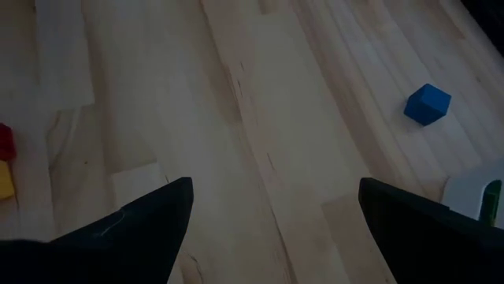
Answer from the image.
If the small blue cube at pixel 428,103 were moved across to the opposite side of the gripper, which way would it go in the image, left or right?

left

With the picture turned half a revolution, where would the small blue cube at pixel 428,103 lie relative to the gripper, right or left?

left

